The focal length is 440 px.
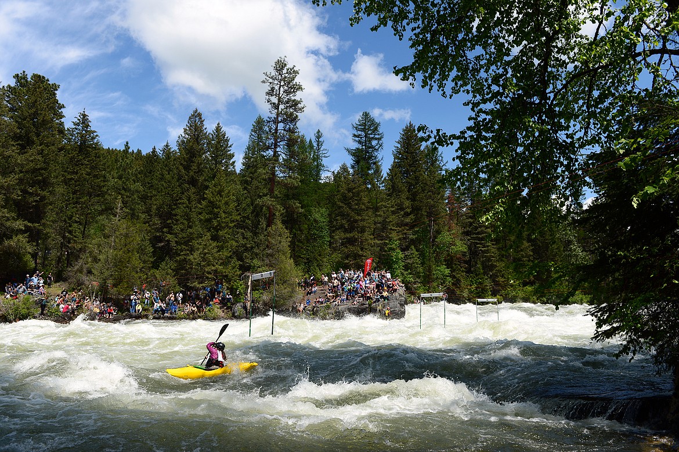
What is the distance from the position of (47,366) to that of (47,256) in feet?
111

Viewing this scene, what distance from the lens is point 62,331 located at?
22.1m

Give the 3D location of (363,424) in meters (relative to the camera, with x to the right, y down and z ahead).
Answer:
(0.47, 3.95, 8.74)

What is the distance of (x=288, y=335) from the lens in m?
22.5

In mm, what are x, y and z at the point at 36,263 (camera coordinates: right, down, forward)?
(-25230, 3090, 36531)

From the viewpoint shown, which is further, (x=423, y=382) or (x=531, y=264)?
(x=423, y=382)

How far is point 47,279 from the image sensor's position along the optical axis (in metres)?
35.1

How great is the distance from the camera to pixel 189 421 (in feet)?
29.2

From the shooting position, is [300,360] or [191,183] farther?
[191,183]

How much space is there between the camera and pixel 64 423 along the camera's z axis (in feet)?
28.7

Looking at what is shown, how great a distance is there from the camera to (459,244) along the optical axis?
49219mm

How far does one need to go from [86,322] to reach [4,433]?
19.9 metres

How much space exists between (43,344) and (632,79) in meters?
21.9

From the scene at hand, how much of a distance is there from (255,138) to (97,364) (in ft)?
150

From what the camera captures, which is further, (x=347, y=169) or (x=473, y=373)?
(x=347, y=169)

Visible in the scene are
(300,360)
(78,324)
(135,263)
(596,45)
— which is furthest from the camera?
(135,263)

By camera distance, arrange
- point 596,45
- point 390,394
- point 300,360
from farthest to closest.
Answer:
point 300,360, point 390,394, point 596,45

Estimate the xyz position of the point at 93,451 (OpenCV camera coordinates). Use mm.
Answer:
(-4125, 3780, 7352)

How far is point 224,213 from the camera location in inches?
1489

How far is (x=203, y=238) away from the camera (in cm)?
3497

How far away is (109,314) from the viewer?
28.5 meters

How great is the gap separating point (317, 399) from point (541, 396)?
5.36 metres

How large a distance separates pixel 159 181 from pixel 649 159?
45.4 m
